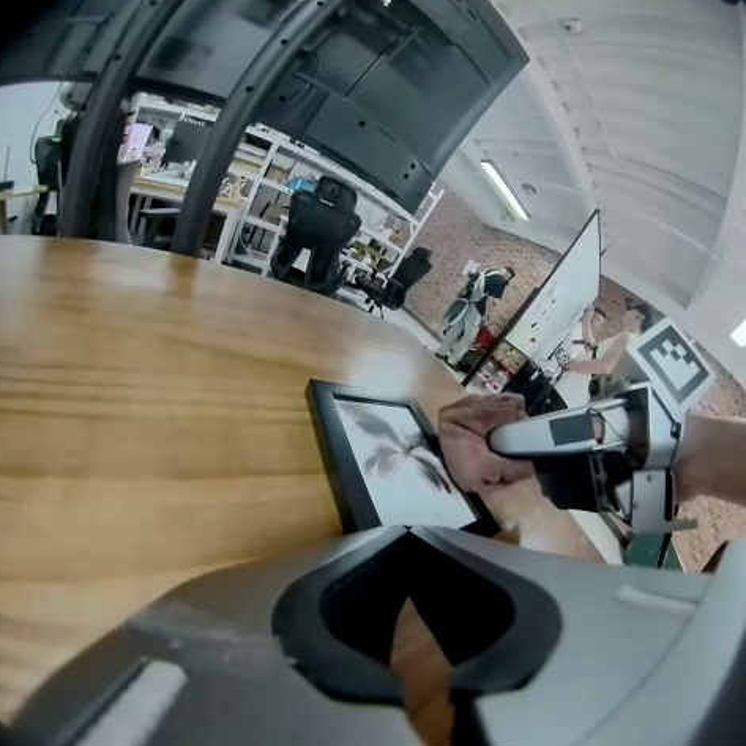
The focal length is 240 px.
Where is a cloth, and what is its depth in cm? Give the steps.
Pixel: (475, 445)
Endpoints: (477, 392), (491, 488)
Apparent size = sqrt((491 - 477)^2 + (488 - 392)^2) = 97 px
Physical size: about 7.9 cm
Depth = focal length * physical size / apparent size = 240 * 7.9 / 97 = 19.5 cm
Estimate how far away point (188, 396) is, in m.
0.124
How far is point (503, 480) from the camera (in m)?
0.178
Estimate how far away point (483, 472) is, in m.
0.177
